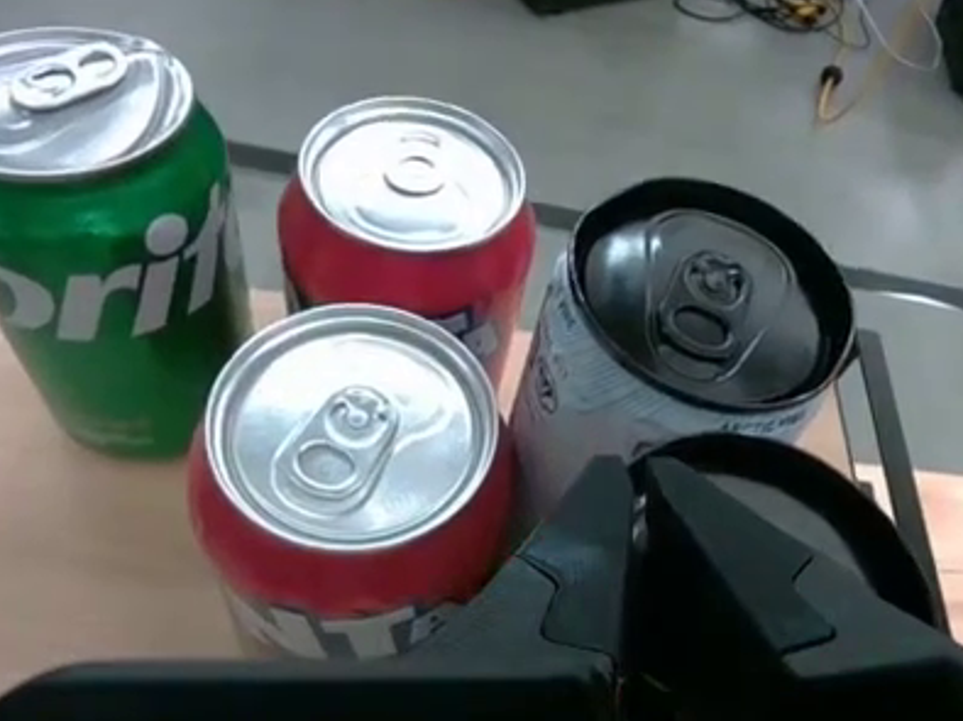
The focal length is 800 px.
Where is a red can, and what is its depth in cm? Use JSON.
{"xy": [353, 450], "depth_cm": 14.8}
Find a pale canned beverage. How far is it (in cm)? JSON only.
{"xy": [695, 328], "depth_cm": 13.8}
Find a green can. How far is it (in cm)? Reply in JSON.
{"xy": [72, 152], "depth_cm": 17.4}
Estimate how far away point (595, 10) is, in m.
2.293
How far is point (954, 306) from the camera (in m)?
1.889
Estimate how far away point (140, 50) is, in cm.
19.2
